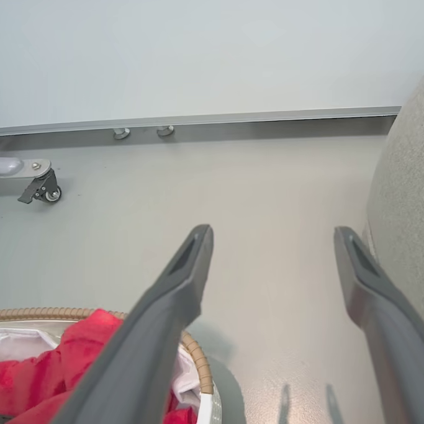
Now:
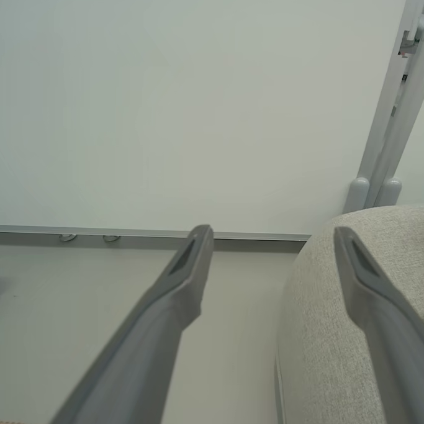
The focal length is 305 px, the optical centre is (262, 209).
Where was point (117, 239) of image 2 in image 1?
[172, 132]
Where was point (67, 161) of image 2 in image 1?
[100, 32]
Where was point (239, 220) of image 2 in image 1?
[309, 92]
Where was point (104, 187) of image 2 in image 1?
[146, 62]
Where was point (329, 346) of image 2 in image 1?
out of view
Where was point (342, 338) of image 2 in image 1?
out of view
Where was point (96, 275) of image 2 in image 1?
[155, 170]
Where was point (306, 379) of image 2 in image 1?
out of view
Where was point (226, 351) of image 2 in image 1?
[303, 242]
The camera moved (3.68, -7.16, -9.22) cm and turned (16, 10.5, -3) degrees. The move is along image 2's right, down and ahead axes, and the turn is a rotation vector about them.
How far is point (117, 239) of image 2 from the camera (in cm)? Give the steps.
Match in image 1: (172, 132)
Lens distortion: small
Without the rotation = (172, 132) rotated by (-16, -10.5, 3) degrees = (113, 210)
Disparity in y = 210 − 239 = -29 px
Pixels from centre = 210 − 209 = 1 px
Depth = (focal length × move down − pixels from centre × move ahead) ÷ disparity = (305 × (-7.16) − 1 × (-9.22)) ÷ (-29) = (-2183.8 − (-9.22)) ÷ (-29) = -2174.58 ÷ (-29) = 75.0 cm
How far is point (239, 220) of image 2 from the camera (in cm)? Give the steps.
Match in image 1: (309, 92)
Lens distortion: small
Without the rotation = (309, 92) rotated by (-16, -10.5, 3) degrees = (255, 184)
Disparity in y = 184 − 220 = -36 px
Pixels from centre = 184 − 209 = -25 px
Depth = (focal length × move down − pixels from centre × move ahead) ÷ disparity = (305 × (-7.16) − (-25) × (-9.22)) ÷ (-36) = (-2183.8 − 230.5) ÷ (-36) = -2414.3 ÷ (-36) = 67.1 cm
